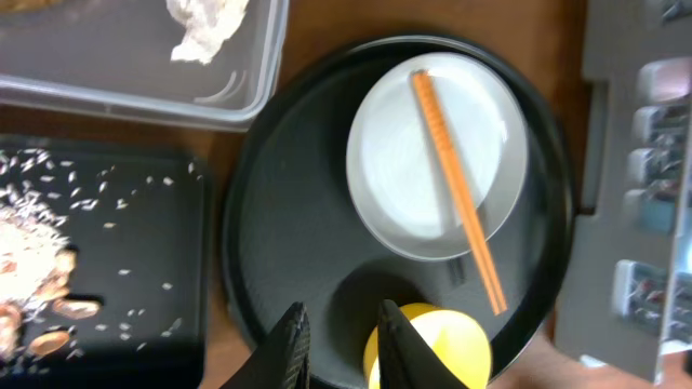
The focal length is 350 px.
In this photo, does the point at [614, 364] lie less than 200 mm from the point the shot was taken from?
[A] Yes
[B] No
[B]
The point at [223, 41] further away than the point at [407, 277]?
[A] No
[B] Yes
[A]
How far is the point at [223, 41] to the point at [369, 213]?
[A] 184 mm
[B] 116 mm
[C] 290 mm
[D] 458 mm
[A]
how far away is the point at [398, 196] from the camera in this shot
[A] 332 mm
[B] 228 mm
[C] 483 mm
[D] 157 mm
[A]
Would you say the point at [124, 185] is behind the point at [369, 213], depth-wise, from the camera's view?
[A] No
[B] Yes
[A]
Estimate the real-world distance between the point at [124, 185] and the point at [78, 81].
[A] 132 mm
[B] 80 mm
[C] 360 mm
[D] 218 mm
[B]
